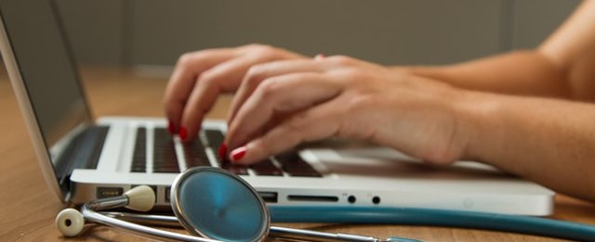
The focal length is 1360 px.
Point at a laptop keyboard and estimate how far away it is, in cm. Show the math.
Pixel: (201, 157)
Edges: (134, 149), (320, 173)
Apparent size = √((320 - 134)² + (173 - 149)²) = 188 px
Real size ≈ 10.3 cm
Depth = focal length × real size / apparent size = 1360 × 10.3 / 188 = 74.5 cm
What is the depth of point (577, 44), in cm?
108.0
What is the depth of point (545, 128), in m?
0.726
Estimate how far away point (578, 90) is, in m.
1.083
